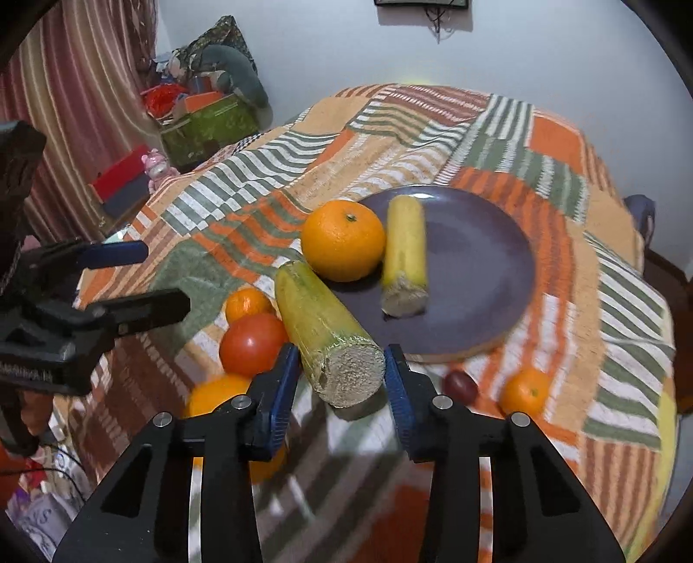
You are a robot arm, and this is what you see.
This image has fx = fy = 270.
Input: Quick one: depth of the plate at <489, 277>?
a) 12.3 centimeters
b) 19.2 centimeters
c) 7.9 centimeters
Output: b) 19.2 centimeters
Input: Quick one: depth of the large orange at <342, 241>?
a) 38.1 centimeters
b) 154.1 centimeters
c) 76.7 centimeters
d) 19.0 centimeters
Output: d) 19.0 centimeters
Input: Quick one: depth of the spot at pixel <561, 329>?
a) 15.1 centimeters
b) 60.9 centimeters
c) 30.3 centimeters
Output: a) 15.1 centimeters
Input: Quick one: depth of the spot at pixel <500, 247>?
a) 20.2 centimeters
b) 14.0 centimeters
Output: a) 20.2 centimeters
Input: Quick one: depth of the spot at pixel <327, 512>?
a) 19.5 centimeters
b) 10.9 centimeters
c) 6.1 centimeters
d) 3.4 centimeters
Output: b) 10.9 centimeters
